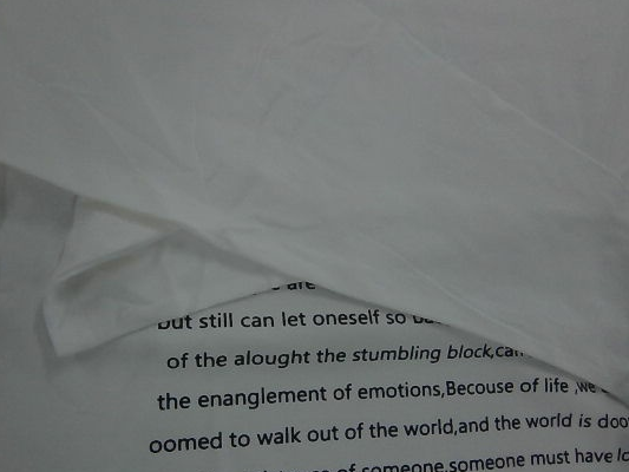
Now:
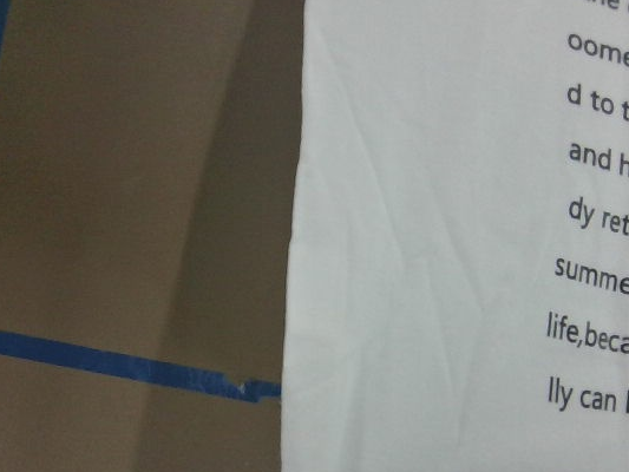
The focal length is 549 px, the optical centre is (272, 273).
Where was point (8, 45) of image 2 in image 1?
out of view
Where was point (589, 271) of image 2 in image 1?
out of view
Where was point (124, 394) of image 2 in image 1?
out of view
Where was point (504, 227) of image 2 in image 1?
out of view
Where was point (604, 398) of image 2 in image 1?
out of view
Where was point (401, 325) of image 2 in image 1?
out of view
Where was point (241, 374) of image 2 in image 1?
out of view
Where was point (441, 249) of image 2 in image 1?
out of view
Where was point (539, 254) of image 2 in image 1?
out of view
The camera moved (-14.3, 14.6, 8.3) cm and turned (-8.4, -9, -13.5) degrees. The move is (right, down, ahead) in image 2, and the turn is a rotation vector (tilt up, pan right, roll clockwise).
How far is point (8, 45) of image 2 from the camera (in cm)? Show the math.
Match in image 1: out of view, so can't triangulate
Depth ≈ 22.2 cm
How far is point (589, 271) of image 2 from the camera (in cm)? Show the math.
Match in image 1: out of view, so can't triangulate
Depth ≈ 21.4 cm
